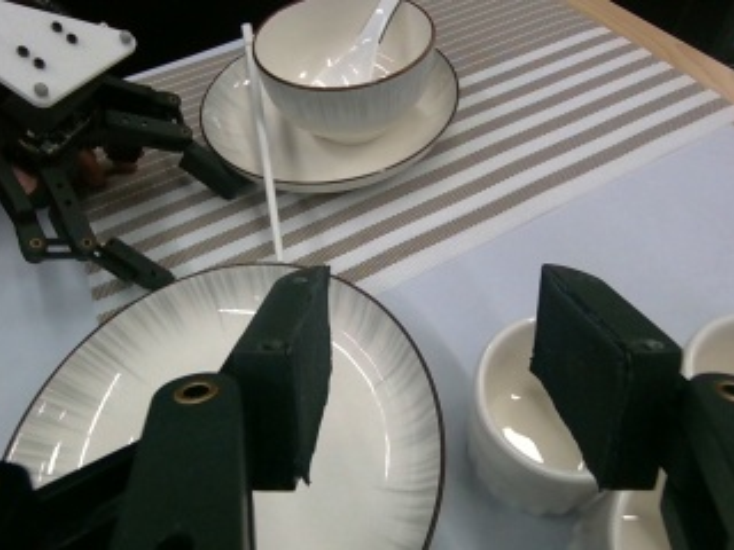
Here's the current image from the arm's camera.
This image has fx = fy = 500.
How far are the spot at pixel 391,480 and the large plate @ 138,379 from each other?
approx. 13 centimetres

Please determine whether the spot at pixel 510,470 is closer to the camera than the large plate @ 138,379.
yep

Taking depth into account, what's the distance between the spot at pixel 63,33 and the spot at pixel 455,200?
approx. 22 centimetres

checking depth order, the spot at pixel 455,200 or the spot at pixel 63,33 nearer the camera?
the spot at pixel 63,33

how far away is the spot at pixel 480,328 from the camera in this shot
approx. 26 centimetres

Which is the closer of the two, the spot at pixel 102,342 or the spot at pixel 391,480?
the spot at pixel 391,480

